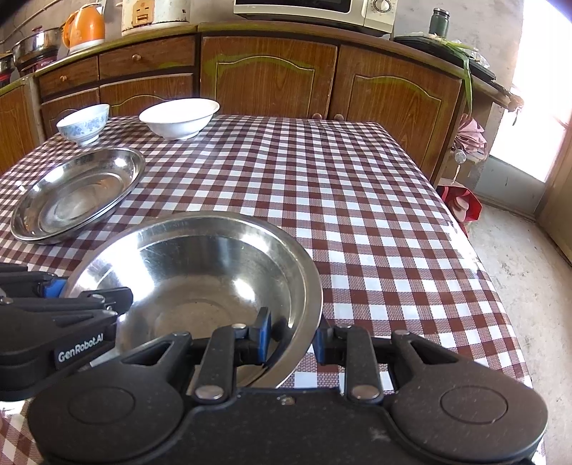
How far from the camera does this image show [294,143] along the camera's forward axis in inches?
17.88

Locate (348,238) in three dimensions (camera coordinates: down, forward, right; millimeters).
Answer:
(-14, 273, 63)

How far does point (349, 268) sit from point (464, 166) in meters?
1.225

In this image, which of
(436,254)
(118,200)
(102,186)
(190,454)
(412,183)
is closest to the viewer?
(190,454)

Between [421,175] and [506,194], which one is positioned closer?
[421,175]

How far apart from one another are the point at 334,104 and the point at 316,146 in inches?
11.47

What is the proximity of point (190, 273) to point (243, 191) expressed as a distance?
0.165 m

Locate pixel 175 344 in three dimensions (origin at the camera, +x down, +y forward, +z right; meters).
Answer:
(0.030, 0.077, -0.036)

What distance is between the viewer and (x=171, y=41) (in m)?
0.534

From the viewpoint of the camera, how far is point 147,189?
0.308m

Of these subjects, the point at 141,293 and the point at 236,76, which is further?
the point at 236,76

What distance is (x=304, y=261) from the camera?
149 millimetres

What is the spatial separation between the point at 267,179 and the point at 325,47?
0.482m

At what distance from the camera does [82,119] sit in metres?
0.421

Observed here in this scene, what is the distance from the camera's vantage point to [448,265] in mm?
253

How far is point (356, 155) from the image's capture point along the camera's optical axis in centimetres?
44.2

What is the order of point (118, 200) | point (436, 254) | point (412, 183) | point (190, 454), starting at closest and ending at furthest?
point (190, 454), point (118, 200), point (436, 254), point (412, 183)

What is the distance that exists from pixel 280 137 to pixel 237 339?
44.8cm

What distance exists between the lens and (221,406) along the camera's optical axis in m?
0.051

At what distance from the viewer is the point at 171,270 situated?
0.586 ft

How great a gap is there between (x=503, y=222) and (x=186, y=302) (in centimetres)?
182.9

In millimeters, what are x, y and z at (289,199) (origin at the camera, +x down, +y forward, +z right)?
(-62, 316, 2)

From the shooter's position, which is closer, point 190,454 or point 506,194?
point 190,454
